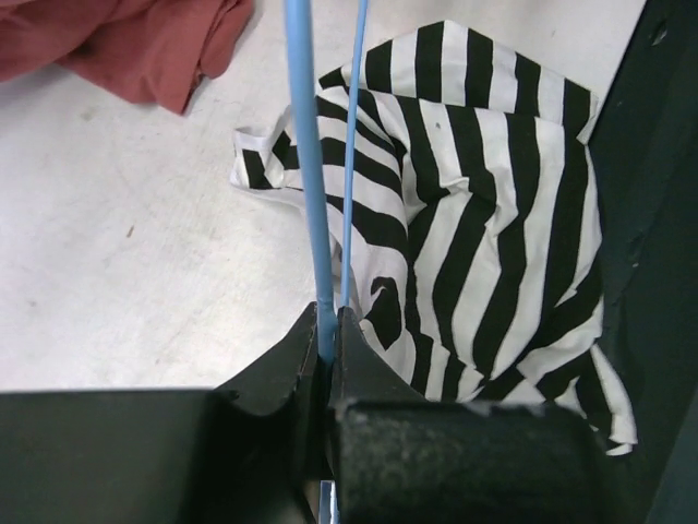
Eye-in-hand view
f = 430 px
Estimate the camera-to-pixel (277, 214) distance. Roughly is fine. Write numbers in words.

Three hundred seventy-eight millimetres.

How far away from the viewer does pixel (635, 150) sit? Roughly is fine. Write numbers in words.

Three hundred thirty-one millimetres.

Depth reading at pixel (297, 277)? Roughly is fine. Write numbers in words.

Three hundred seventy millimetres.

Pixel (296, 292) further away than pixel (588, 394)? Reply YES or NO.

YES.

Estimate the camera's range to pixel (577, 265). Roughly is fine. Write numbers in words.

Two hundred ninety-five millimetres.

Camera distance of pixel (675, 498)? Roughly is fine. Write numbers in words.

Three hundred ten millimetres.

